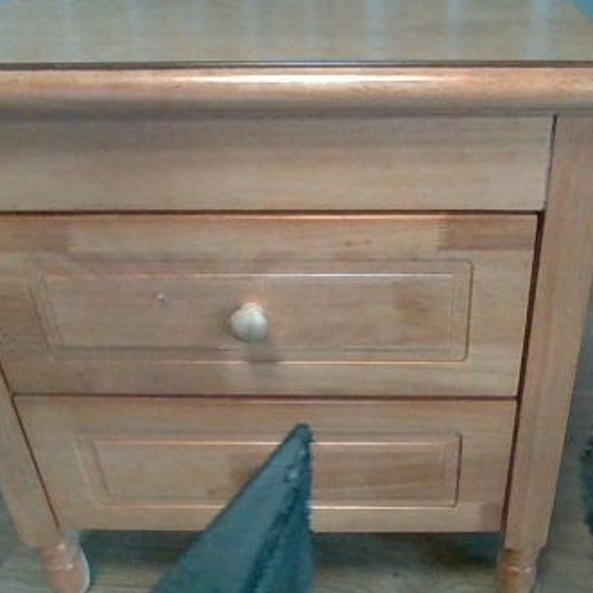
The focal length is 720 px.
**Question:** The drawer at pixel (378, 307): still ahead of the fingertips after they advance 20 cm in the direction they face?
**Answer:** yes

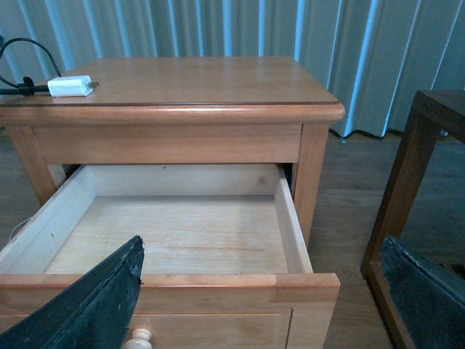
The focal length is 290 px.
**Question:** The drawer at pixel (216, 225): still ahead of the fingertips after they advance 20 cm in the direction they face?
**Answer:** yes

